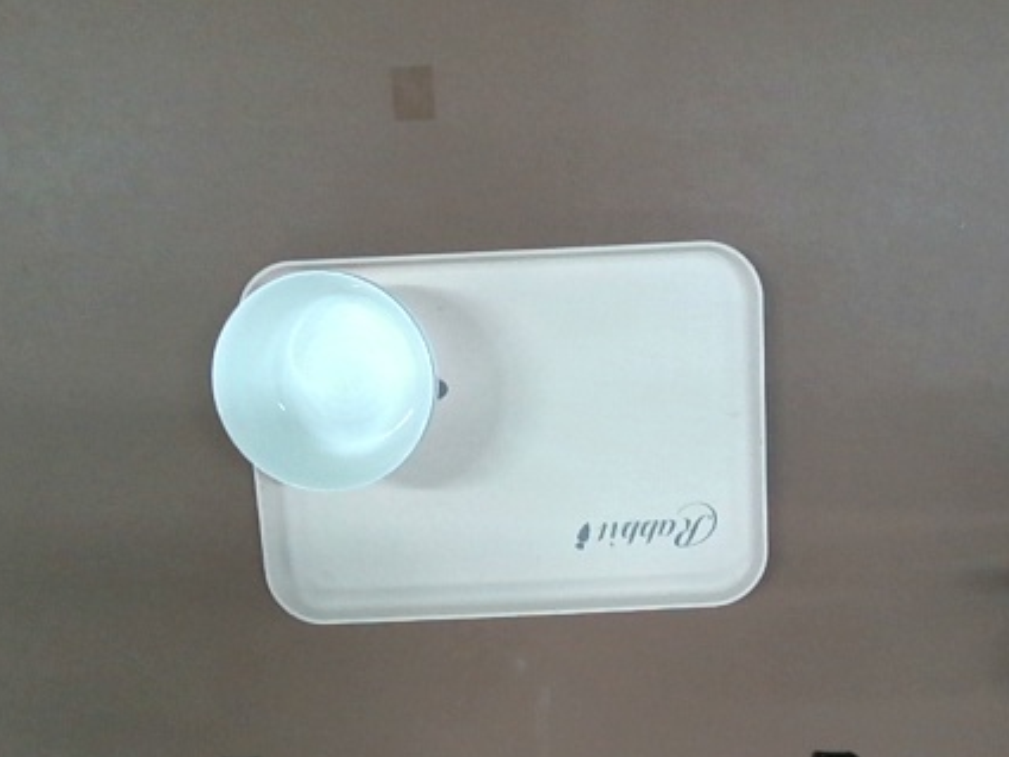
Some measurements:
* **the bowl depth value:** 0.538 m
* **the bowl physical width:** 0.119 m
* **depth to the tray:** 0.559 m
